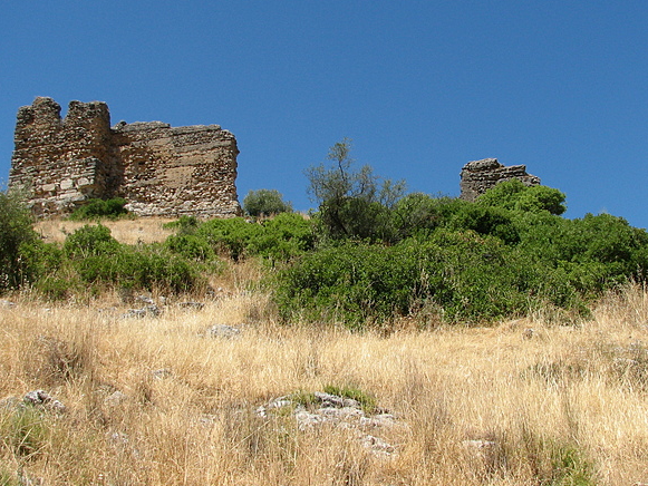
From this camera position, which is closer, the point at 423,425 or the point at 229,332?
the point at 423,425

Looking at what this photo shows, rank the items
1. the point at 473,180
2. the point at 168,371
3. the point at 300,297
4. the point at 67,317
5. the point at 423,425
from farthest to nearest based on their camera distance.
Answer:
the point at 473,180, the point at 300,297, the point at 67,317, the point at 168,371, the point at 423,425

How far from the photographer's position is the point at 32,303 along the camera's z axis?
7773mm

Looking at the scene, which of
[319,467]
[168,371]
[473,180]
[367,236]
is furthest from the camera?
[473,180]

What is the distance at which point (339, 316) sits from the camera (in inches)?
310

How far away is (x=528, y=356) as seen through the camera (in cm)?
626

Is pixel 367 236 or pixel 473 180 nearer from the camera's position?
pixel 367 236

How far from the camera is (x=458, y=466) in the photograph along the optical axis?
343 centimetres

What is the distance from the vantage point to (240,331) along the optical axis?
7.32 meters

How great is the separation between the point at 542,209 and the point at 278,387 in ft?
43.5

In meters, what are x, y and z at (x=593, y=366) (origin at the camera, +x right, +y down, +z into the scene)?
(2.63, 1.20, 5.56)

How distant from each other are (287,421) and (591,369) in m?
3.22

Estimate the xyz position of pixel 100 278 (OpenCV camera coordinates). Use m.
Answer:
(-3.84, 0.61, 9.99)

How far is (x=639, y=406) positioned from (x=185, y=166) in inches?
729

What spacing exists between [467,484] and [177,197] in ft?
61.6

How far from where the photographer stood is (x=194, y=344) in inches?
233

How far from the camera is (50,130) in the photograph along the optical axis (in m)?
21.1

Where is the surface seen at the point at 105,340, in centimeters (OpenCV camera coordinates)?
(-216, 97, 573)

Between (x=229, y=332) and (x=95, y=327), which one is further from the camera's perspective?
(x=229, y=332)

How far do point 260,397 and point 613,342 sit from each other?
403cm

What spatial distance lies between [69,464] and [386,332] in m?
4.92

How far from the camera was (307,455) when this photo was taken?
3.36 metres

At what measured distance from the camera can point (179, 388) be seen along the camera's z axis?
4696 mm
